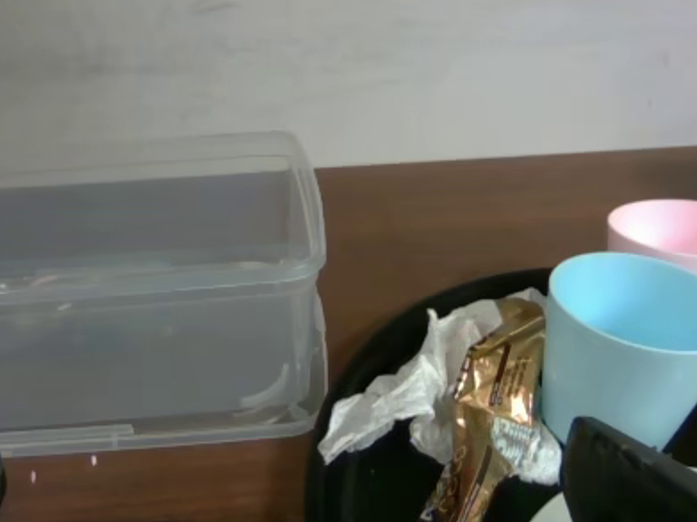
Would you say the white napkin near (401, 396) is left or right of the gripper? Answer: right
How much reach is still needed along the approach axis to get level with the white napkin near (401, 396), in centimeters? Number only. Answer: 15.4
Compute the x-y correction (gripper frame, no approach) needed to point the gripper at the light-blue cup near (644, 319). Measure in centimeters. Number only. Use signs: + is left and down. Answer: [-18.4, 9.1]
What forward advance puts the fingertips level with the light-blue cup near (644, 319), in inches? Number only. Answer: 7.0
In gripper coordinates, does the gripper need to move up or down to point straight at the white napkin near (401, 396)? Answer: down
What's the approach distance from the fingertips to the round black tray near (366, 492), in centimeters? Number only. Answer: 12.5
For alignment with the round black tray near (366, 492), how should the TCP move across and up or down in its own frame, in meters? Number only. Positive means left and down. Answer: [-0.038, 0.153]
